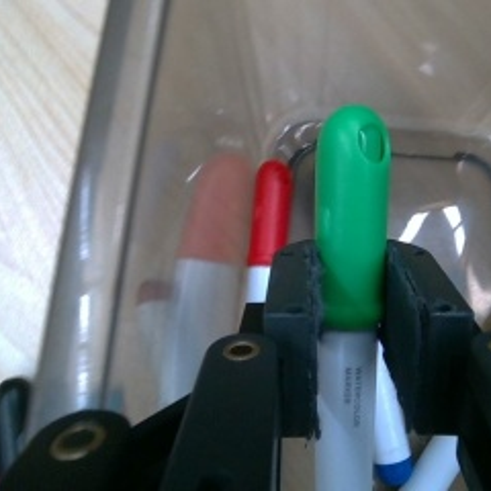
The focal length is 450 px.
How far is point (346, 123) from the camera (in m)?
0.102
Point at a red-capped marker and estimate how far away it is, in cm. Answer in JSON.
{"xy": [273, 207], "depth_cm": 18.3}
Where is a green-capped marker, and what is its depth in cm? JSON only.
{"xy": [352, 148], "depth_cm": 10.1}
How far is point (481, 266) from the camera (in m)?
0.205
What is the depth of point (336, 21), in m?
0.206
